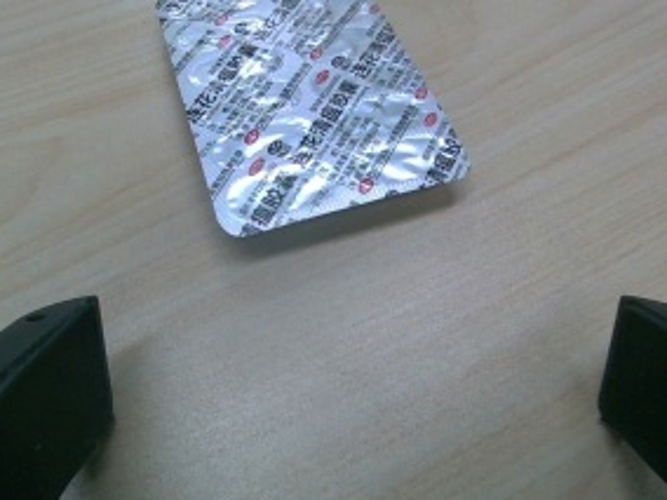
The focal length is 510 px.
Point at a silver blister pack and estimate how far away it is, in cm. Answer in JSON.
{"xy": [325, 134], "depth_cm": 11.7}
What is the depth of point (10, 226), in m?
0.115
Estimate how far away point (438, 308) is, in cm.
10.6
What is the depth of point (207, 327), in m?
0.104
